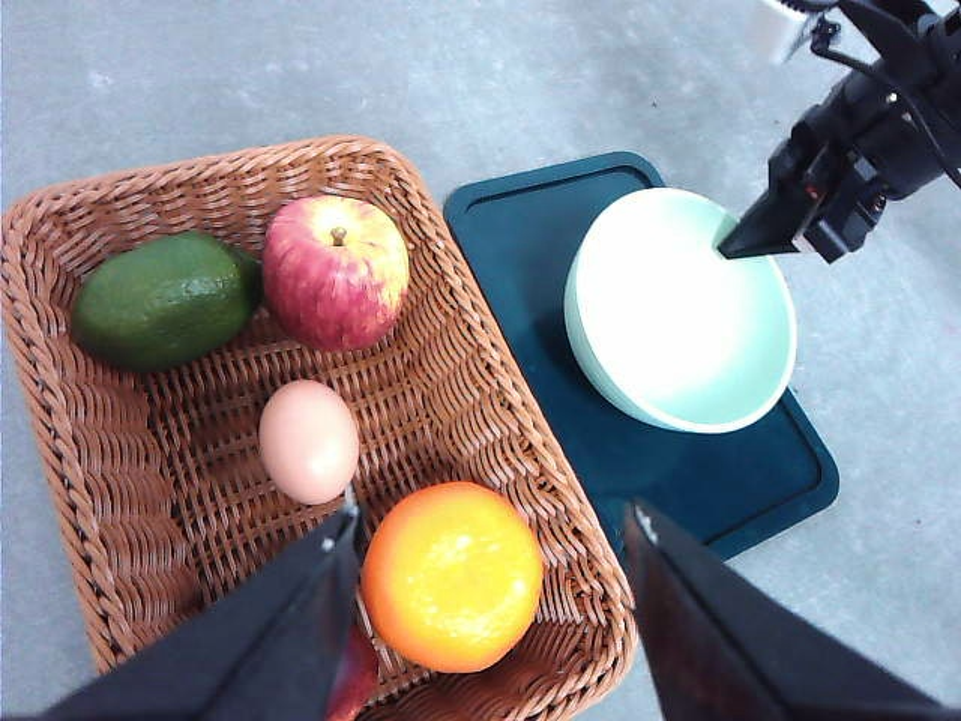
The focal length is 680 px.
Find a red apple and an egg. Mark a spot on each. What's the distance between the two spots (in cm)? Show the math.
Red apple: pixel (335, 251), depth ≈ 31.3 cm
Egg: pixel (308, 427), depth ≈ 30.8 cm
Difference in the image plane ≈ 8.1 cm
Depth difference = 31.3 - 30.8 = 0.5 cm
Distance = √(difference in the image plane² + depth difference²) = √(8.1² + 0.5²) = 8.1 cm
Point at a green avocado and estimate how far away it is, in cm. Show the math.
Position in the image: (174, 296)
Edge pixels: (142, 246), (191, 359)
Apparent span = √((191 - 142)² + (359 - 246)²) = 123 px
True span ≈ 5.5 cm
Depth = focal length × true span / apparent span = 680 × 5.5 / 123 = 30.4 cm
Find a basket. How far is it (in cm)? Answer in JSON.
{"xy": [171, 511], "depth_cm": 31.6}
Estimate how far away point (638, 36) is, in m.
0.560
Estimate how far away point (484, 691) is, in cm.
28.9
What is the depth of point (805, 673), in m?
0.075
